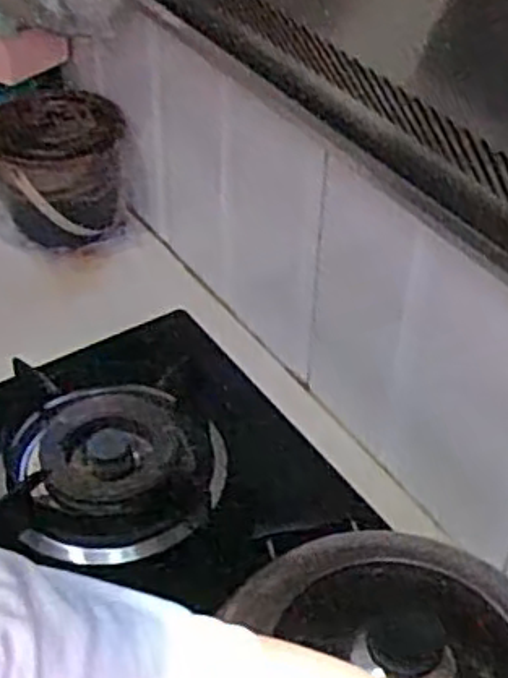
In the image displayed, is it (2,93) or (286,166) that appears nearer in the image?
(286,166)

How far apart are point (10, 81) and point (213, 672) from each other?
99.7cm

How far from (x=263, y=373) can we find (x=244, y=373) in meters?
0.021

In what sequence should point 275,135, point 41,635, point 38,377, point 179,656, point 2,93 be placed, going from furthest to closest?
point 2,93, point 275,135, point 38,377, point 179,656, point 41,635

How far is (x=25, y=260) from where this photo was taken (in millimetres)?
1132

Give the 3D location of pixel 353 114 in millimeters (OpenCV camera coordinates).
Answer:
(67, -151, 623)

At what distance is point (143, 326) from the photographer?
41.05 inches

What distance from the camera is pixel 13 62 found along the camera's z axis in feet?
3.770

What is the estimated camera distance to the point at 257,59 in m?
0.688

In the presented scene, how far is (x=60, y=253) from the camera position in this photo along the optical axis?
113.2 cm

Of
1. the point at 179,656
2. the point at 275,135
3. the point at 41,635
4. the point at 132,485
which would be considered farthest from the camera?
the point at 275,135

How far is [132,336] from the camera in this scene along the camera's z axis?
3.410ft

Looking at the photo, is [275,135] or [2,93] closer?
[275,135]

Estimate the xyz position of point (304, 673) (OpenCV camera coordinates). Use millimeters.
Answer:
(19, 125, 345)

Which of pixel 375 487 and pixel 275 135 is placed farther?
pixel 275 135

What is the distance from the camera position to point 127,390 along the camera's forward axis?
0.957 m

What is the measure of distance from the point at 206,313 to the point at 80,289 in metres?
0.177

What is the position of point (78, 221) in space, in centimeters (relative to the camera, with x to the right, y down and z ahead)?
(-20.6, -13.9, 109.8)

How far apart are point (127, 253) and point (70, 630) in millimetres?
867

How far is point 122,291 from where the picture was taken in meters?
1.103

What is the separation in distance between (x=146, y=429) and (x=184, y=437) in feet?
0.126

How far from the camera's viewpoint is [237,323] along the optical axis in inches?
40.74

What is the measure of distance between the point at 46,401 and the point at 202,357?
0.174 metres
